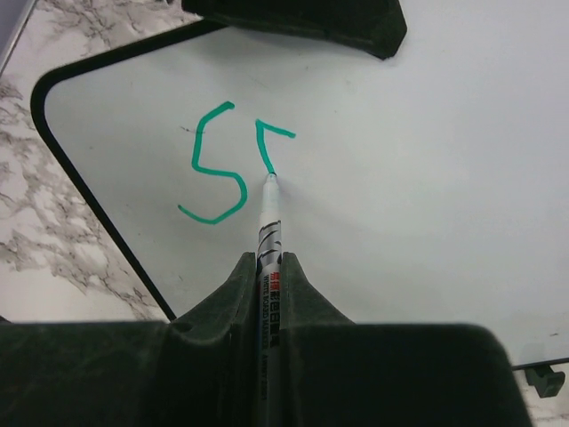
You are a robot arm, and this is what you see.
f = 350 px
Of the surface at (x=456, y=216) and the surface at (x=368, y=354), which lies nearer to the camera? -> The surface at (x=368, y=354), I think.
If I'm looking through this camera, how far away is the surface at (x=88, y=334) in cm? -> It's roughly 3.5cm from the lens.
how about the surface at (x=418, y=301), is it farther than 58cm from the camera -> No
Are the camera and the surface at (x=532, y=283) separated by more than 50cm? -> No
